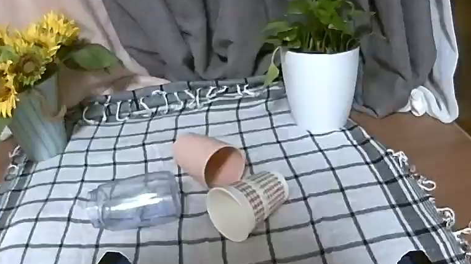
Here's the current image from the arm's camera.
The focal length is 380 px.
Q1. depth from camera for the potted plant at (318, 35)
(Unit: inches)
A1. about 24.0 in

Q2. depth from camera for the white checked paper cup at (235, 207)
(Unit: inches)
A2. about 17.6 in

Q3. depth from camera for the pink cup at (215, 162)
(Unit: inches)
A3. about 22.1 in

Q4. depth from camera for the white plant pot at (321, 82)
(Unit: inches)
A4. about 24.6 in

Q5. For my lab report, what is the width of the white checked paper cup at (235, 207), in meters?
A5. about 0.060 m

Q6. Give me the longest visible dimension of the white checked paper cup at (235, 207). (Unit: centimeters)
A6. about 10.2 cm

